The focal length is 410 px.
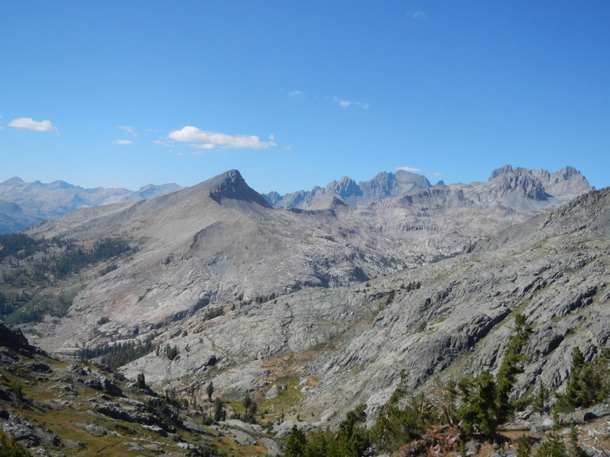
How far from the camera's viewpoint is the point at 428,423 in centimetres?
6688

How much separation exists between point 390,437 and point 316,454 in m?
14.7

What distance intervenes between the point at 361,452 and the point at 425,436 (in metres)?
11.4

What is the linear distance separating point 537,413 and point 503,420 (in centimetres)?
1274

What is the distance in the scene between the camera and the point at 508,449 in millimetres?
49281

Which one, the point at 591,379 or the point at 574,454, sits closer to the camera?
the point at 574,454

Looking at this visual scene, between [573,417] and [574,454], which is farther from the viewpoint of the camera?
[573,417]

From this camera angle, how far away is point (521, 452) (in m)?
42.7

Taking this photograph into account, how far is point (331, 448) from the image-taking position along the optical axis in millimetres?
69438

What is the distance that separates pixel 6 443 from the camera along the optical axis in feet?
190

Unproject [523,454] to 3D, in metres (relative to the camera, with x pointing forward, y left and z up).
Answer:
(42.59, -22.50, -23.29)

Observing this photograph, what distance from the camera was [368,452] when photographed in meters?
69.7

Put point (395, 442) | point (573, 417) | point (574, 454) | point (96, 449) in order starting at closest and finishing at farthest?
point (574, 454) < point (573, 417) < point (395, 442) < point (96, 449)

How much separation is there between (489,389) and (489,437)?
19.2 feet

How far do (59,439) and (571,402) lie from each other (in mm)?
85859

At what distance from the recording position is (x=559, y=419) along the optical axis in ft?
174

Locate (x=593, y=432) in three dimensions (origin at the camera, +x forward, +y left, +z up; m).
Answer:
(45.62, -31.84, -22.51)

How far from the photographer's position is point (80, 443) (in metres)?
77.6

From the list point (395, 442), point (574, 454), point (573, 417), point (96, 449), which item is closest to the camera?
point (574, 454)

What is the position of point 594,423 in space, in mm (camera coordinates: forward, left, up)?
(47656, -33349, -22540)

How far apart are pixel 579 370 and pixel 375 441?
34689 mm

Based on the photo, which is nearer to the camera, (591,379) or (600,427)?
(600,427)

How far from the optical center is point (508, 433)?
5406 centimetres
